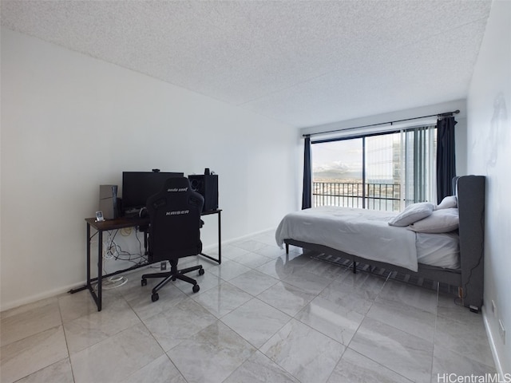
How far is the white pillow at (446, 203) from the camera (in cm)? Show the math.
Opposite edges: (436, 207), (457, 205)
Physical size ≈ 26.0 cm
Apparent size = √((457 - 436)² + (207 - 205)²) = 21 px
Focal length ≈ 210 px
Distance from the camera = focal length · physical size / apparent size = 210 · 26.0 / 21 = 260.0 cm
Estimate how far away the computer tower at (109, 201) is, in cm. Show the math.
Opposite edges: (108, 184), (108, 219)
Physical size ≈ 36.9 cm
Apparent size = 219 - 184 = 35 px
Distance from the camera = focal length · physical size / apparent size = 210 · 36.9 / 35 = 221.4 cm
